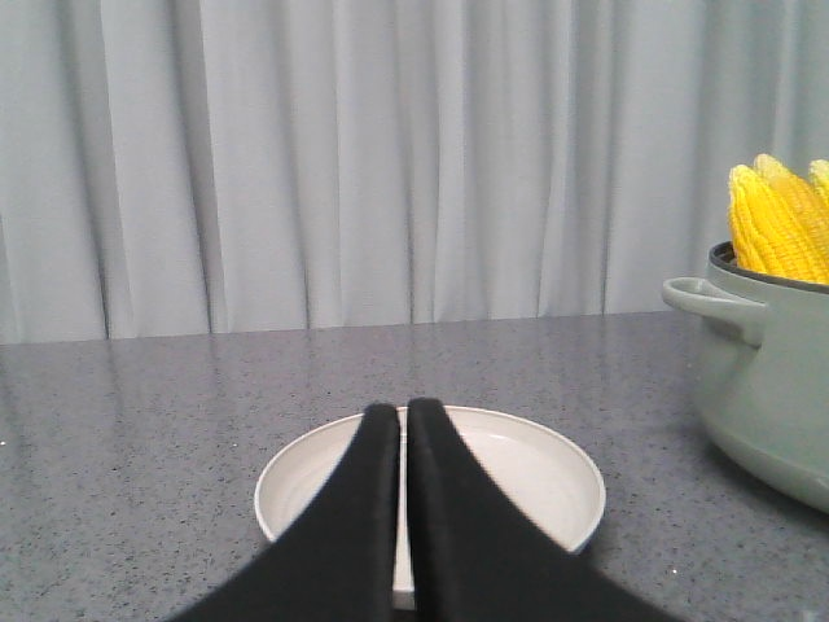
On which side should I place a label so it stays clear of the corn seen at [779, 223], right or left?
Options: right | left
left

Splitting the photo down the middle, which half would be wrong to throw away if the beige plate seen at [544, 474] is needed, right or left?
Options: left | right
right

